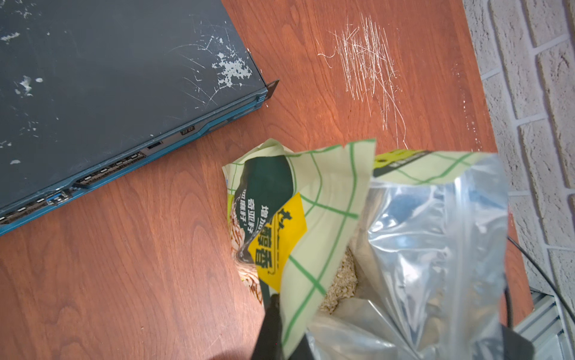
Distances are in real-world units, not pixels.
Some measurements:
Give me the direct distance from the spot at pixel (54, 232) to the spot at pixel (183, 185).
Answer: 12.4 centimetres
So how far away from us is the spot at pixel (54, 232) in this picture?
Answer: 20.0 centimetres
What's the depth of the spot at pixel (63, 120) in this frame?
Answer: 17.4 centimetres
